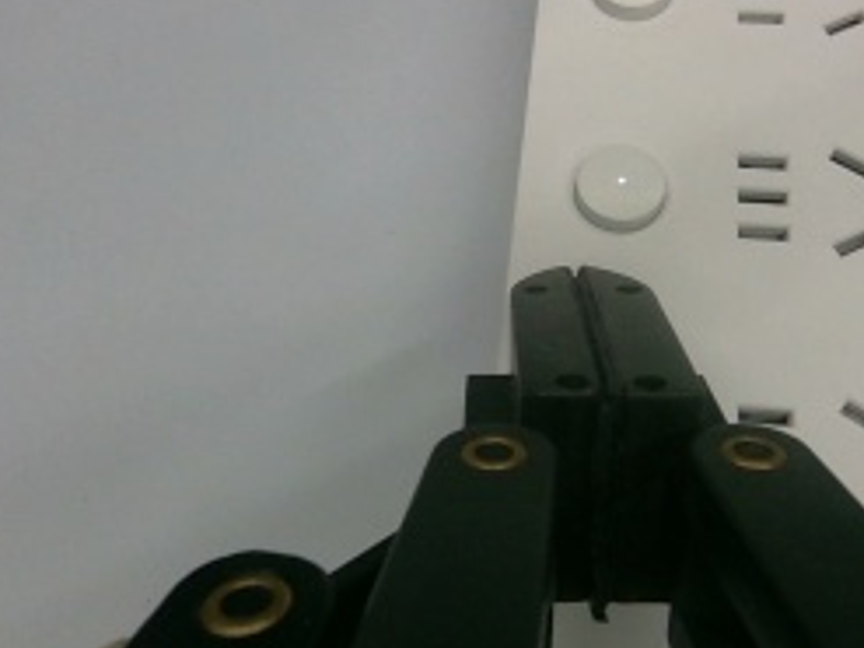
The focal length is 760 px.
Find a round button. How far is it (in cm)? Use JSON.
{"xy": [620, 176], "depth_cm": 12.4}
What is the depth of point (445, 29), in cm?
17.8
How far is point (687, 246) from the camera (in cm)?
12.0
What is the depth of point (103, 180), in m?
0.169
